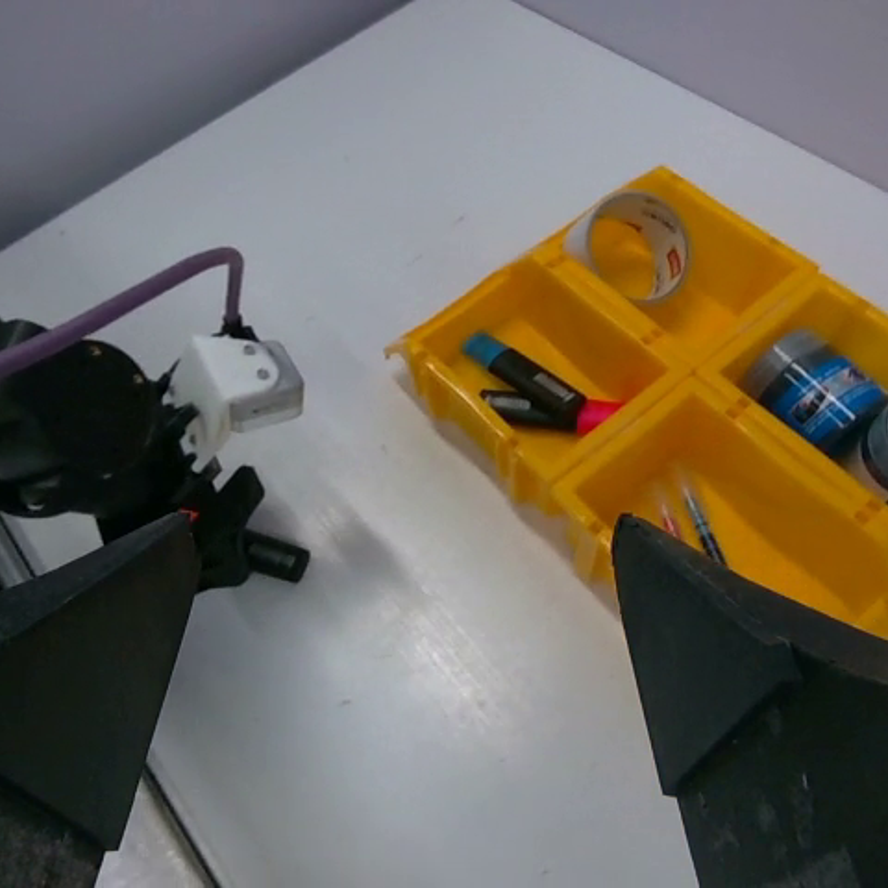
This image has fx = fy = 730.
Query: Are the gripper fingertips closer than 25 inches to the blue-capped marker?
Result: yes
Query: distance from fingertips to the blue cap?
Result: From the end effector fingertips to the blue cap it is 15.8 inches.
